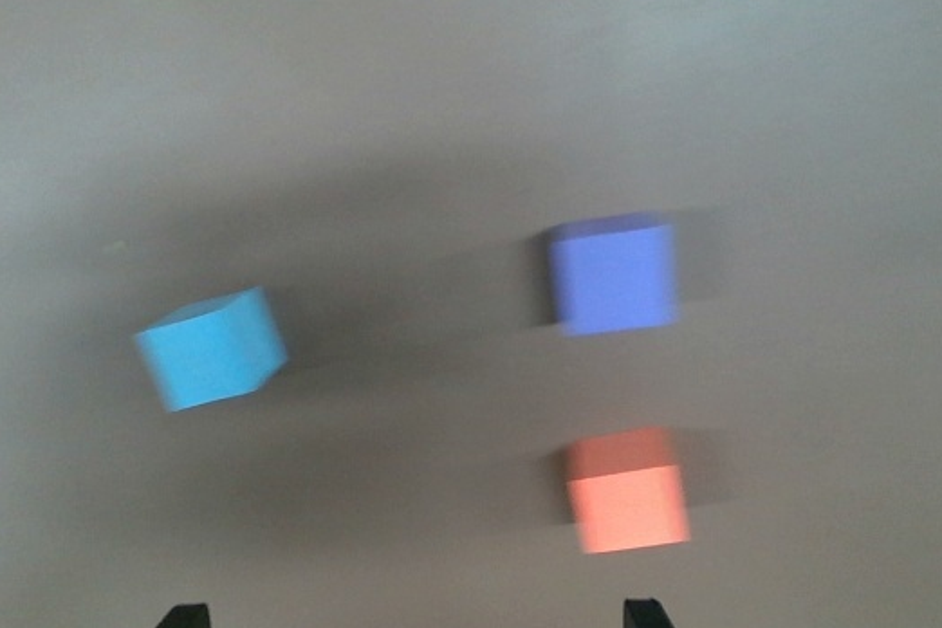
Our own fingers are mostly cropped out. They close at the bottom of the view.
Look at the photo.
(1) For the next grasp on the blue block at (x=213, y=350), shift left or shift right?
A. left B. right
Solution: A
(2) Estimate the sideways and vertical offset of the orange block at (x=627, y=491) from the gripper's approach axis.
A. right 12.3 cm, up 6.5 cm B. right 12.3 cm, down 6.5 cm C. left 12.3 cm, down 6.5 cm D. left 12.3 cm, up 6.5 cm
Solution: B
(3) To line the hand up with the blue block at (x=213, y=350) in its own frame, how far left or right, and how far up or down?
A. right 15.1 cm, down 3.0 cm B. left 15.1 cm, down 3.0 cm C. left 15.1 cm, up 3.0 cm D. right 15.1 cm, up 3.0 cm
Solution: C
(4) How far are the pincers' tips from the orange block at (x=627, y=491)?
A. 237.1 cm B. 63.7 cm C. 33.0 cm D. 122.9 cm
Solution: C
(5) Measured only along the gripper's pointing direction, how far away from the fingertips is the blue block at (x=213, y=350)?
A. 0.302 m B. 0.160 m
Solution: A
